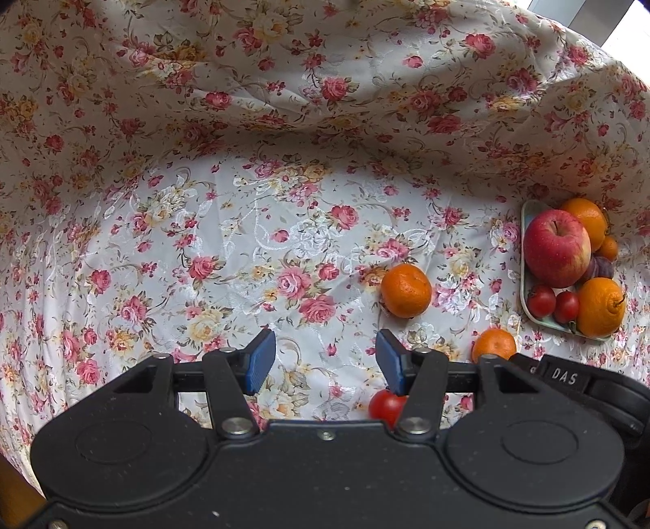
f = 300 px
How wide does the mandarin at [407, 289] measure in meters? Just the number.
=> 0.041
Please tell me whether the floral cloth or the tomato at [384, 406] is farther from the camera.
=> floral cloth
